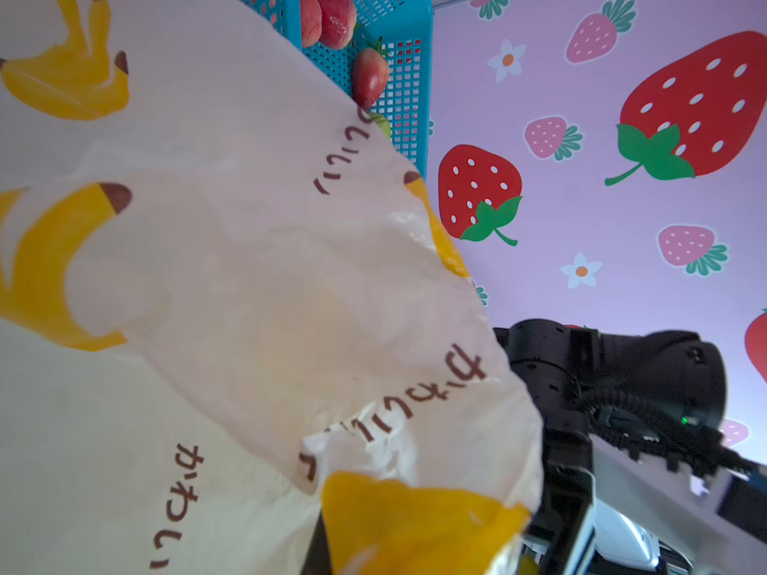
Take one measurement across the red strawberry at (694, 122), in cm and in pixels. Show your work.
Actual span ≈ 17.0 cm
Opposite edges: (666, 66), (718, 168)
Apparent span = √((718 − 666)² + (168 − 66)²) = 114 px
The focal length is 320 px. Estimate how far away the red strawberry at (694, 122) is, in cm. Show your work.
Depth = focal length × actual span / apparent span = 320 × 17.0 / 114 = 47.7 cm
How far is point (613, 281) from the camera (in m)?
0.600
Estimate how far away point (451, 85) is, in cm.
65.5
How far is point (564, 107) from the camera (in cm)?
57.6
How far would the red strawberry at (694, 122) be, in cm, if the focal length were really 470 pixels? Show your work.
Depth = focal length × actual span / apparent span = 470 × 17.0 / 114 = 70.1 cm
